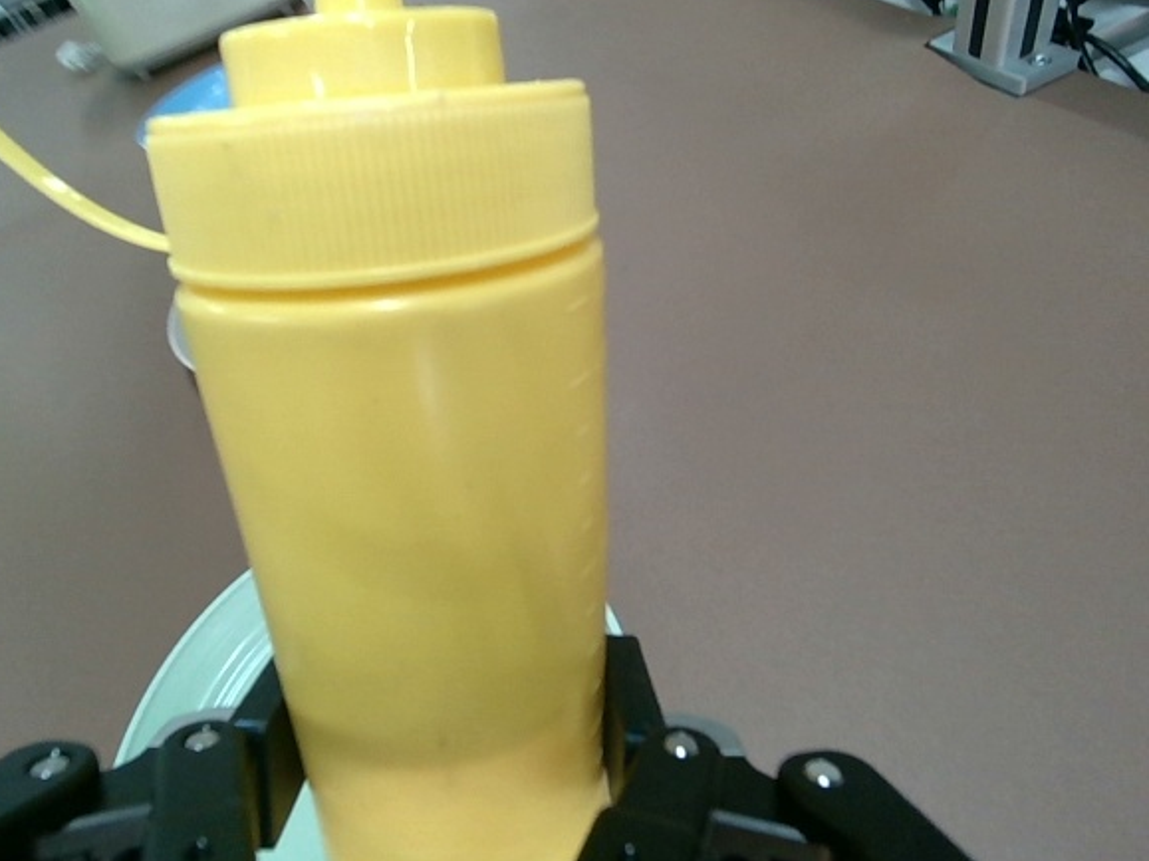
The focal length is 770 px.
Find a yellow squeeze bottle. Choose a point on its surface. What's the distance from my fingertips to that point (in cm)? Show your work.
Where the fingertips would meet: pixel (468, 673), depth ≈ 16.4 cm
Yellow squeeze bottle: pixel (383, 217), depth ≈ 7.5 cm
Forward = object depth − fingertip depth = 7.5 − 16.4 = -8.9 cm
Right of the fingertips ≈ -0.2 cm
Down from the fingertips ≈ -7.7 cm
Straight-line distance = √(forward² + right² + down²) = √((-8.9)² + (-0.2)² + (-7.7)²) = 11.8 cm
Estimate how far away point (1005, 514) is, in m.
0.286
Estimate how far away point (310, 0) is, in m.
0.955
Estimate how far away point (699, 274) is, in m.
0.420
